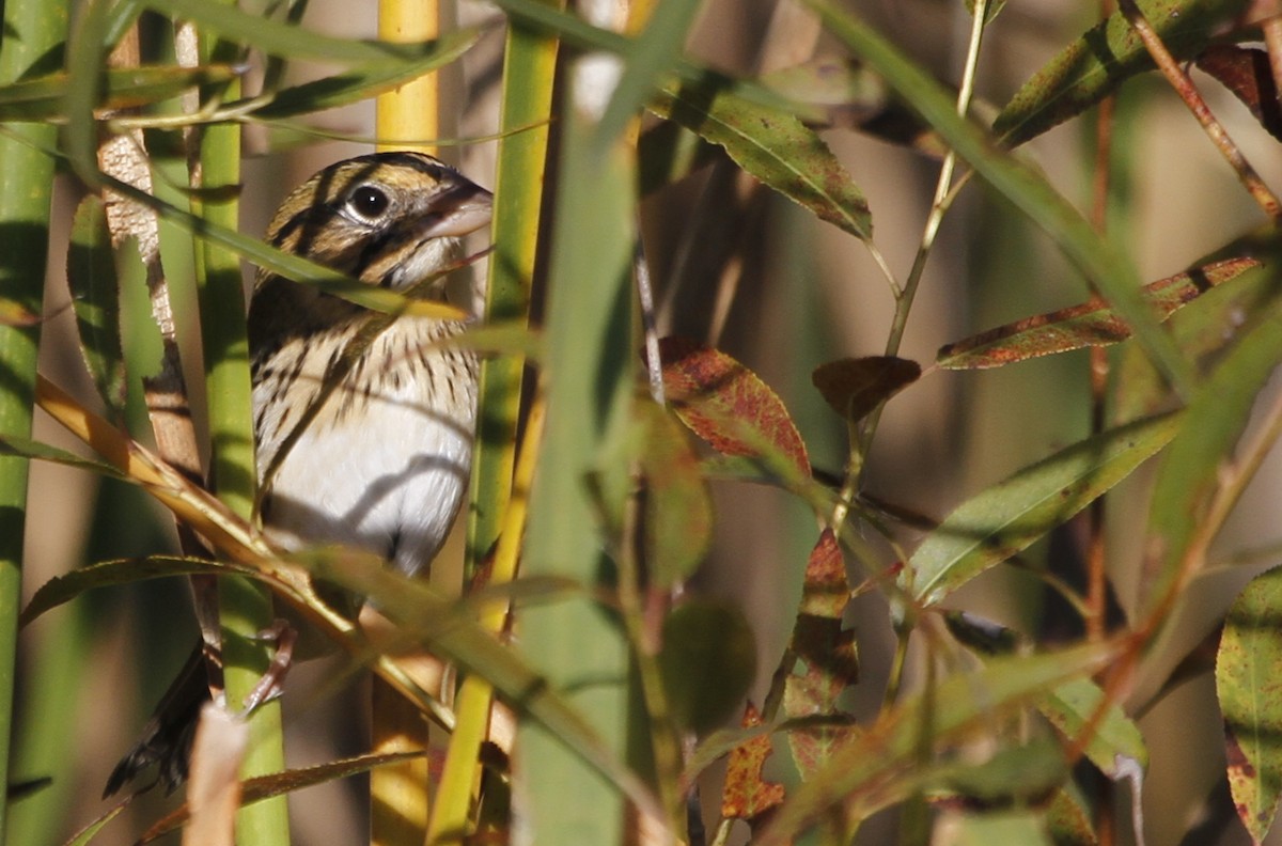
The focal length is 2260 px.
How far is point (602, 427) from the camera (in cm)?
33.4
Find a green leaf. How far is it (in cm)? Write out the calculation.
Pixel: (479, 658)
Opposite edges: (319, 555), (655, 812)
Apparent size = sqrt((655 - 319)^2 + (812 - 555)^2) = 423 px
True size: about 6.7 cm
Distance from the camera = focal length * true size / apparent size = 2260 * 6.7 / 423 = 35.8 cm
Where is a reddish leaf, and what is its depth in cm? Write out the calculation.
Pixel: (1082, 320)
Opposite edges: (938, 364), (1259, 264)
Apparent size = sqrt((1259 - 938)^2 + (364 - 264)^2) = 336 px
True size: about 6.7 cm
Distance from the camera = focal length * true size / apparent size = 2260 * 6.7 / 336 = 45.1 cm
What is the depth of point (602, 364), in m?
0.333
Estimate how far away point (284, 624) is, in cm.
46.3
